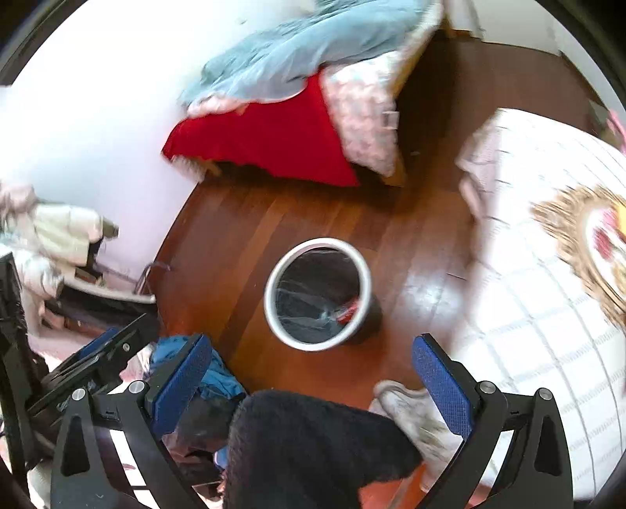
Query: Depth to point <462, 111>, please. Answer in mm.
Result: 788 millimetres
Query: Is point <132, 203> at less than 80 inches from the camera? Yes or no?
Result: Yes
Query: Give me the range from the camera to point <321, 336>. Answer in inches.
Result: 24.9 inches
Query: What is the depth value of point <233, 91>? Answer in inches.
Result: 24.5 inches
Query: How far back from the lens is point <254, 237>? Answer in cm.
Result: 108.5 centimetres
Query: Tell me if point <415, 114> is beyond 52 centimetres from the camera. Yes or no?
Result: Yes
